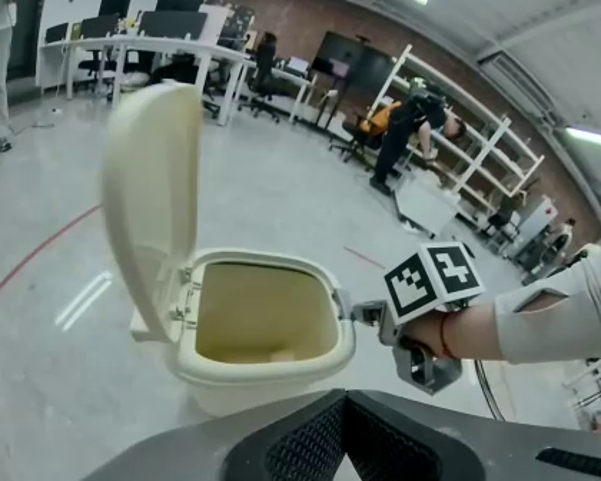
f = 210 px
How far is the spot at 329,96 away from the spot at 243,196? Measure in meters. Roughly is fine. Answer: 3.17 m
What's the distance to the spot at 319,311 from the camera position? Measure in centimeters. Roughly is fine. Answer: 38 cm
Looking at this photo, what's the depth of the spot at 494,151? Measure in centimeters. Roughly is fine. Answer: 268 cm
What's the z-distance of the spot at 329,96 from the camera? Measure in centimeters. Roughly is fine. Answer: 345 cm
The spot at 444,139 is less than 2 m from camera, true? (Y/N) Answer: N
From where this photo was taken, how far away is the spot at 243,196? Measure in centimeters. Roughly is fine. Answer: 127 cm
